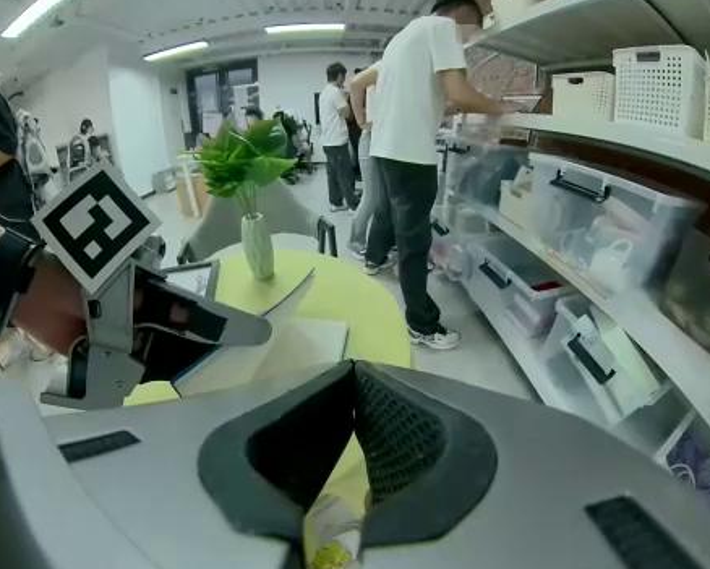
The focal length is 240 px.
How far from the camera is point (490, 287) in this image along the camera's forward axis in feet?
3.52

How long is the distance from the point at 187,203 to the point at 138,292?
10.643 ft

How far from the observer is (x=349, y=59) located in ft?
12.34

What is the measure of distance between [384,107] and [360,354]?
0.97 metres

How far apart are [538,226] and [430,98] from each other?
2.026 ft

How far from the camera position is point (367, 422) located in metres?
0.10

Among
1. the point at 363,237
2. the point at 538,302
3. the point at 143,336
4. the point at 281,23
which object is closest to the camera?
the point at 143,336

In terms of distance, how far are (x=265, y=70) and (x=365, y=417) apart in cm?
602.0

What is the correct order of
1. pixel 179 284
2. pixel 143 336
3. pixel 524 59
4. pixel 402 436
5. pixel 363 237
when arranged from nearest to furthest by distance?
pixel 402 436 → pixel 143 336 → pixel 179 284 → pixel 524 59 → pixel 363 237

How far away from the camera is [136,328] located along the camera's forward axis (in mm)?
145

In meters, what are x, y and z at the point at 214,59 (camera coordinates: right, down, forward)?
(-2.935, -4.444, 3.286)

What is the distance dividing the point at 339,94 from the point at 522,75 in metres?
1.61

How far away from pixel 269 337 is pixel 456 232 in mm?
1165

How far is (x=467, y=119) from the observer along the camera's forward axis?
1025 mm

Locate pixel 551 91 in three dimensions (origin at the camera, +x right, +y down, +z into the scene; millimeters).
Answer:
(1221, -1123, 951)

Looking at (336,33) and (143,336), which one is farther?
(336,33)

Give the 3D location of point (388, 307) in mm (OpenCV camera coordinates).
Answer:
(57, 40, 423)

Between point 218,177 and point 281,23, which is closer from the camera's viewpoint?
point 218,177

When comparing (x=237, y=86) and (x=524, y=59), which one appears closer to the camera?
(x=524, y=59)

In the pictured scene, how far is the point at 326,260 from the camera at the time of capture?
0.54 m

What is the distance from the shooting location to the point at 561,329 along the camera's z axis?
68.2 centimetres

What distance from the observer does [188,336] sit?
161 mm

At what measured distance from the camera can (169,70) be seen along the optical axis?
314.3 cm
